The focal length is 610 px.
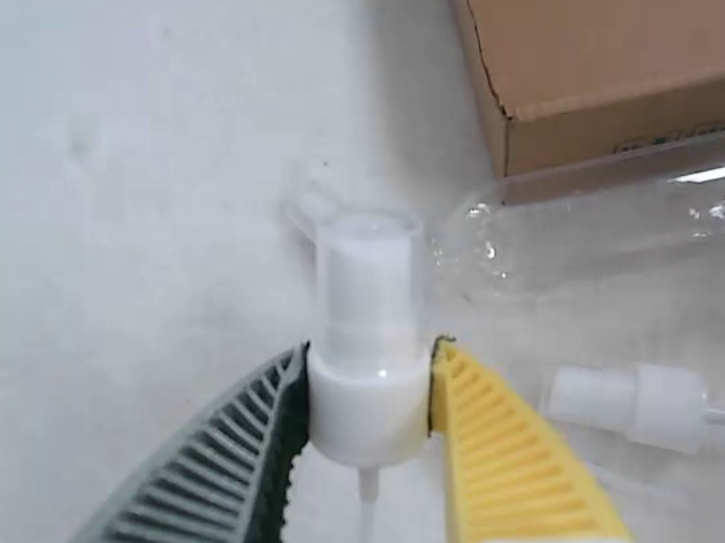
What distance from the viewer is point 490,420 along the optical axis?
0.354ft

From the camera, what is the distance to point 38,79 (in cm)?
25.6

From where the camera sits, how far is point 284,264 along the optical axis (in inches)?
8.48

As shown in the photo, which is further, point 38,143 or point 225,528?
point 38,143

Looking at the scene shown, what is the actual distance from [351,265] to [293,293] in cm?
10.3

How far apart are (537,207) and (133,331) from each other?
0.475 feet

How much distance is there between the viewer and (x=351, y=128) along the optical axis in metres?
0.229

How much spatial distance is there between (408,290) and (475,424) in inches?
1.05

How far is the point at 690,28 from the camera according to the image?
0.208 m

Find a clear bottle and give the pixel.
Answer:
(620, 219)

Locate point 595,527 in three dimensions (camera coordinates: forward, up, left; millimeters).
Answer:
(83, -34, -31)

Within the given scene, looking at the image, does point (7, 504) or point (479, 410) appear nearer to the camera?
point (479, 410)

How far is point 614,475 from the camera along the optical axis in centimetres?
17.2

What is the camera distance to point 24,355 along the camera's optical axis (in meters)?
0.219

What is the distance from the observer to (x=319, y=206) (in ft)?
0.720

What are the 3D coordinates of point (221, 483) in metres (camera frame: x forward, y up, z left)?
(0.090, -0.031, 0.021)

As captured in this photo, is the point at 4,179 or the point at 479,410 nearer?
the point at 479,410

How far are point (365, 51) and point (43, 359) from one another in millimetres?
166
